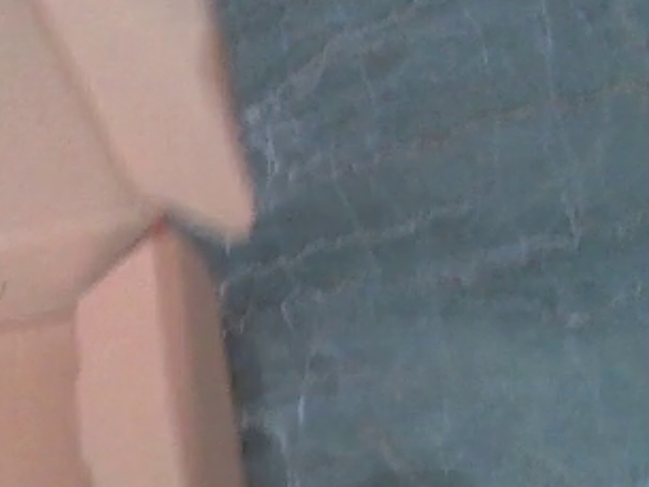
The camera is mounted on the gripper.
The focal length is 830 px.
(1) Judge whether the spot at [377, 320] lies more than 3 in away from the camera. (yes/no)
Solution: Yes.
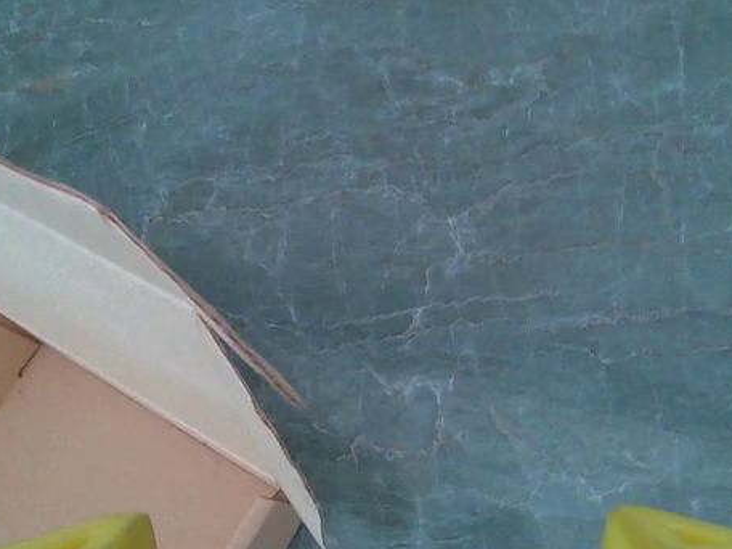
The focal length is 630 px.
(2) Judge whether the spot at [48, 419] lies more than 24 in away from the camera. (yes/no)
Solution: No.
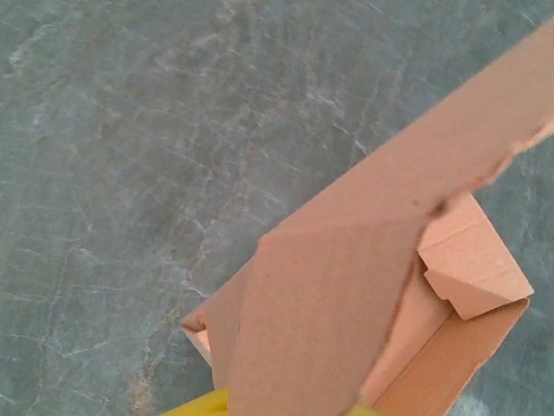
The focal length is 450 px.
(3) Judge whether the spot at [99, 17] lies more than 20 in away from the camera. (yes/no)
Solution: No.
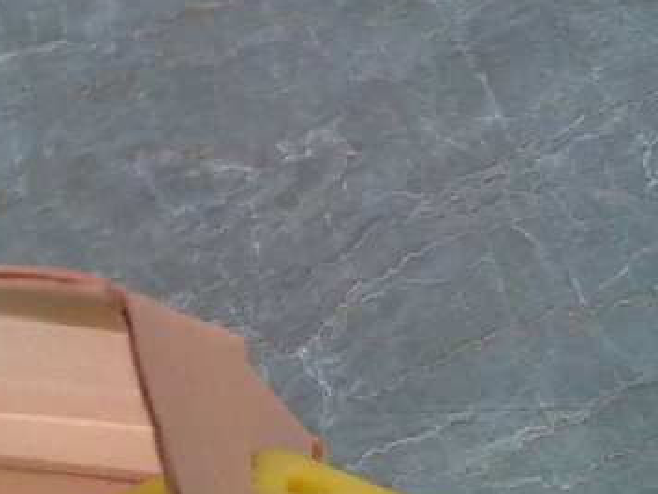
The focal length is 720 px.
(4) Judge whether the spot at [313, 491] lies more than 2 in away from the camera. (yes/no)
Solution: Yes.
